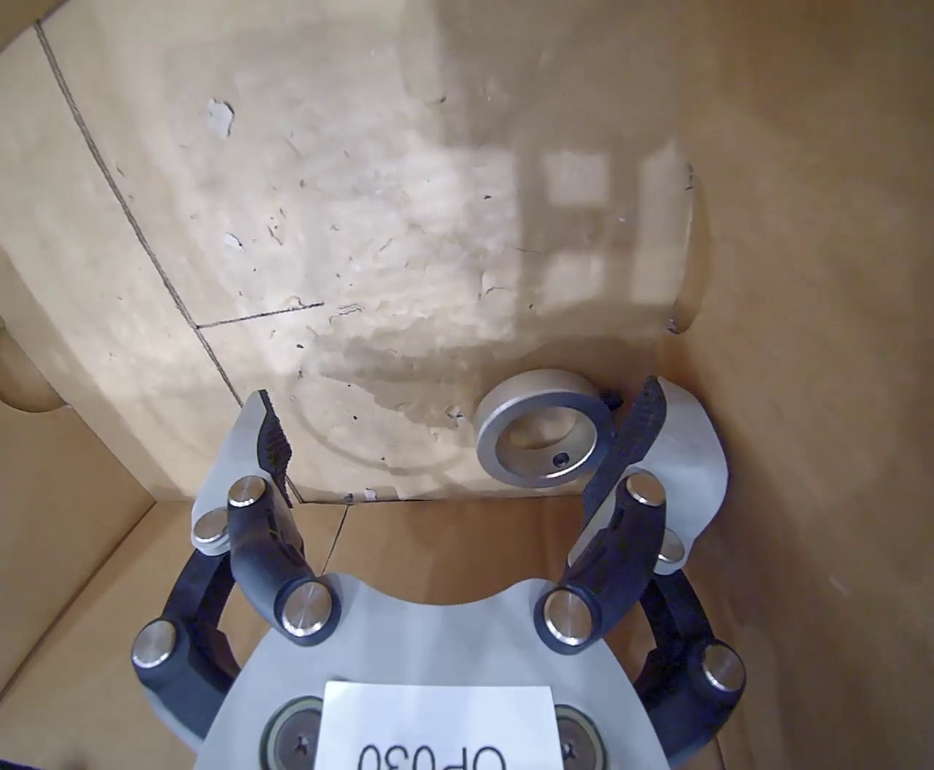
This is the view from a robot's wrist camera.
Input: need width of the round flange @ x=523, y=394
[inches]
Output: 2.2 in
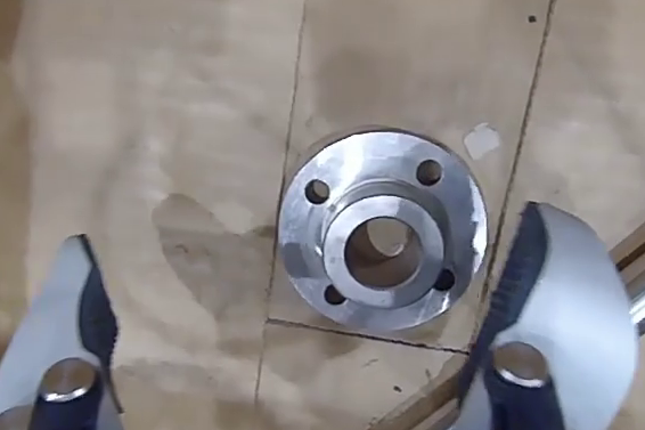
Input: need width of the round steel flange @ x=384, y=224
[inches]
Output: 2.3 in
